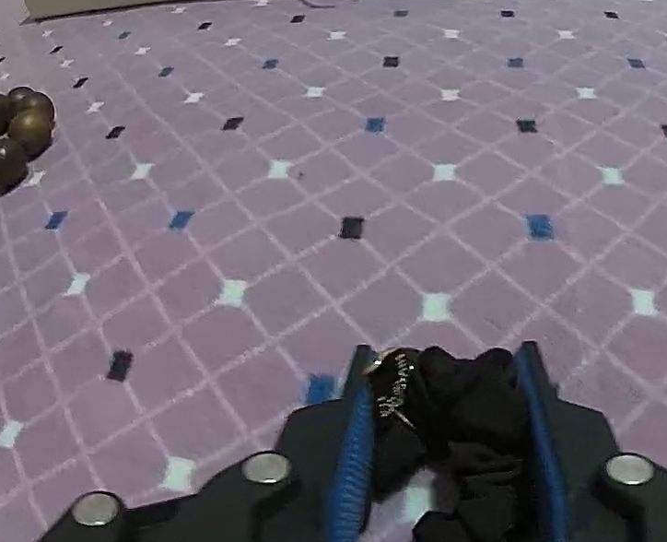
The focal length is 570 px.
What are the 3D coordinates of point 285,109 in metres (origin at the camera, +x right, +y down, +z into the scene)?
(-0.019, -0.060, 0.208)

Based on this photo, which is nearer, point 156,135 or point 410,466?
point 410,466

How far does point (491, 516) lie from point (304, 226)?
0.098 meters

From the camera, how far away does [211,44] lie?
0.866 feet

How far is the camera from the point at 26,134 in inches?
8.22

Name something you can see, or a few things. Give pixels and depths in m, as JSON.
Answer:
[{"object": "black fabric scrunchie", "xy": [454, 467], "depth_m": 0.099}]

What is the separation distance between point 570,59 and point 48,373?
224mm

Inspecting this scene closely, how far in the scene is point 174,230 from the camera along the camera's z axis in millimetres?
170

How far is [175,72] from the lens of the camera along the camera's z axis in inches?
9.79

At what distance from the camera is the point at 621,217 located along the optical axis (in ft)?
0.483

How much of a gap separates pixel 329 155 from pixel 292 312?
0.064 meters

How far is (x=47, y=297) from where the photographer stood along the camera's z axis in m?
0.161

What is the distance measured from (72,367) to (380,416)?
0.087 metres

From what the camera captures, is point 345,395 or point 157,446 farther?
point 157,446

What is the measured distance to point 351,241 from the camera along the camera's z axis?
157 millimetres

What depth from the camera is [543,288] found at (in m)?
0.137

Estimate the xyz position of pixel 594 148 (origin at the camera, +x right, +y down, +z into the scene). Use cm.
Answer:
(8.5, -4.0, 17.0)

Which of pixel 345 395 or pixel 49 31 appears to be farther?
pixel 49 31
